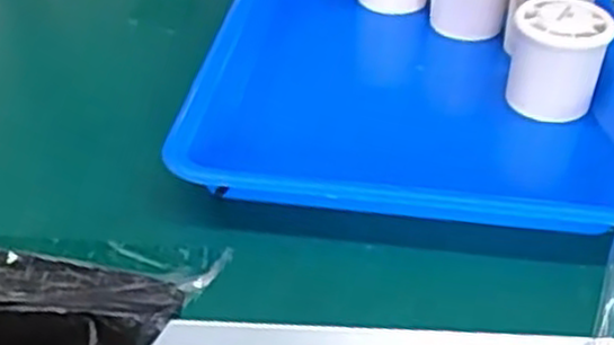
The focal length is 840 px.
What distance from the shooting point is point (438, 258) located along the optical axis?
41.3cm

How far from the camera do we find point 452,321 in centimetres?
37.1

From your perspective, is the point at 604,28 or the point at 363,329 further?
the point at 604,28

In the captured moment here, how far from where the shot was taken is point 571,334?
368 mm

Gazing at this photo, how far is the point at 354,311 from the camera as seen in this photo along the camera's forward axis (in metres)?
0.375

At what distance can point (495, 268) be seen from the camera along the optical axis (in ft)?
1.345

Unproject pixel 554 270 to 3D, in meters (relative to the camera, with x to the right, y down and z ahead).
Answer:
(0.124, 0.049, 0.410)

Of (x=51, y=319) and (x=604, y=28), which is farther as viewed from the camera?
(x=604, y=28)

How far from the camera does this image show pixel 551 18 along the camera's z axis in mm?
495

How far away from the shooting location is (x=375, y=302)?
14.96 inches

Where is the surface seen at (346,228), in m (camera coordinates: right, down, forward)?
(0.020, 0.029, 0.432)

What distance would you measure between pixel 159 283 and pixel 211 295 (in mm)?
27

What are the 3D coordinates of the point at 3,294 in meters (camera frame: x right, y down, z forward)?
(-0.139, 0.057, 0.390)

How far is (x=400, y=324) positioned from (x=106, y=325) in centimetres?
13.0

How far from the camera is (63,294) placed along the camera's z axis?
38.7 centimetres

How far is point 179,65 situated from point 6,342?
0.276m

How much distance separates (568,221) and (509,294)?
56 mm

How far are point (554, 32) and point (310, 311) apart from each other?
228 millimetres

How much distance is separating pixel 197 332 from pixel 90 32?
33.1cm

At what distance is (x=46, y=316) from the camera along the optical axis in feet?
1.239
